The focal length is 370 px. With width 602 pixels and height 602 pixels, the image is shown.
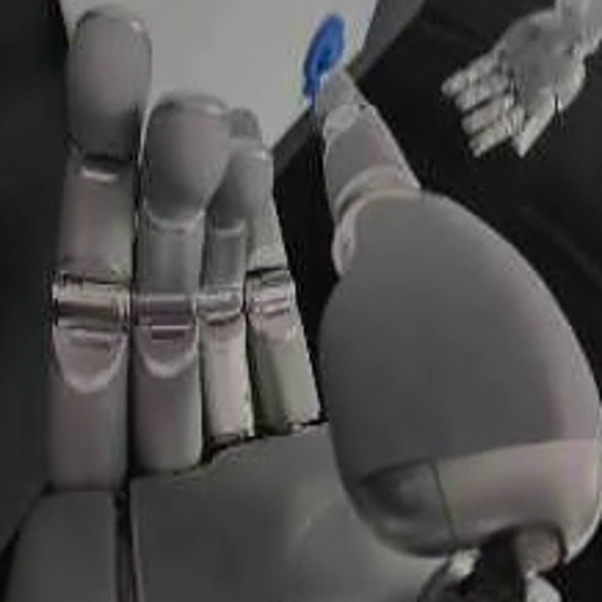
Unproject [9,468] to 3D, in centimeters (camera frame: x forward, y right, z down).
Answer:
(24.9, -23.8, 12.1)

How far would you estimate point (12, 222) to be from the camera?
14.1 centimetres

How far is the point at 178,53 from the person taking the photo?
0.17 m

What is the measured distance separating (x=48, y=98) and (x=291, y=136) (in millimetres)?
321

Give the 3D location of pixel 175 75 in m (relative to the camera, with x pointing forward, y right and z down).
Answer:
(0.181, -0.071, -0.096)

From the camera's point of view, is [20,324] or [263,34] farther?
[263,34]

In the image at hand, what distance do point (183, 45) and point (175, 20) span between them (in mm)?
17

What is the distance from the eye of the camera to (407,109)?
1.00 metres

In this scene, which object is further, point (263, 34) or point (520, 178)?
point (520, 178)

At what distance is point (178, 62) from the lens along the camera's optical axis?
176mm

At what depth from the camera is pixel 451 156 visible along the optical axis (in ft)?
3.23

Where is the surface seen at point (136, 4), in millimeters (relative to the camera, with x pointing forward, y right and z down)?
(129, -73, -99)

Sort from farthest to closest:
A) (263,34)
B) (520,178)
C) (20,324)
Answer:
(520,178)
(263,34)
(20,324)

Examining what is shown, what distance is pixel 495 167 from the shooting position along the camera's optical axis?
1016mm

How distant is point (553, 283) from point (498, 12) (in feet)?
3.74

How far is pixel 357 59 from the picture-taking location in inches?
20.22

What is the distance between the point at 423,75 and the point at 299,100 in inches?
35.67

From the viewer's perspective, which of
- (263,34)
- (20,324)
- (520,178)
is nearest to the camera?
(20,324)

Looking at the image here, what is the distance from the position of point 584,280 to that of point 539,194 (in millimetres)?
263

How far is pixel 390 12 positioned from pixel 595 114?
1.47 meters

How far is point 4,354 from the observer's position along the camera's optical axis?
0.18 meters

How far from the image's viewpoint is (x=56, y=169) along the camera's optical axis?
151 millimetres
